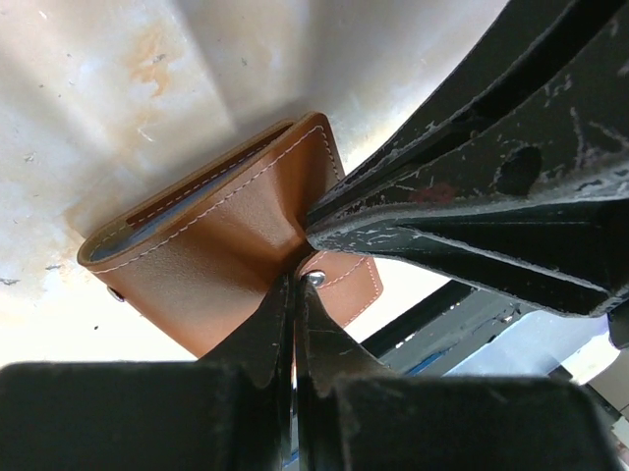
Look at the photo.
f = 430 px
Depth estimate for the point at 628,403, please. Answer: 3429 mm or so.
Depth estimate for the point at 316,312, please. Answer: 108 mm or so.
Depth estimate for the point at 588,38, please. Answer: 65 mm or so.
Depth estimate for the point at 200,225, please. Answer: 117 mm or so.
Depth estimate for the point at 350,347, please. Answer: 86 mm or so.
